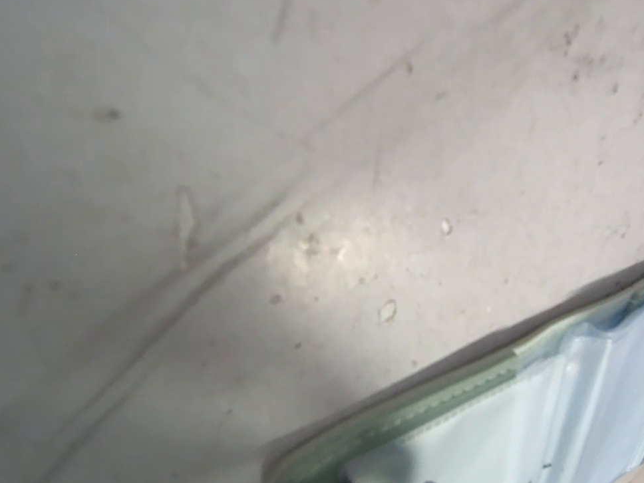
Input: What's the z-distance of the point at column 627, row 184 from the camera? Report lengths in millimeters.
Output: 88 millimeters or so.
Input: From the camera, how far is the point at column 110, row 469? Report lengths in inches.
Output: The depth is 2.7 inches.
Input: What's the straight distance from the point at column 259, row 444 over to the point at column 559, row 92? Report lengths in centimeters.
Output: About 7.5 centimeters apart.
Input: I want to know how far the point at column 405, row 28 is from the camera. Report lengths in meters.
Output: About 0.056 meters.
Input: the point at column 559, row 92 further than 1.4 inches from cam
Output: Yes.
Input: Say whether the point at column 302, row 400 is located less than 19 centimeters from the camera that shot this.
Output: Yes.
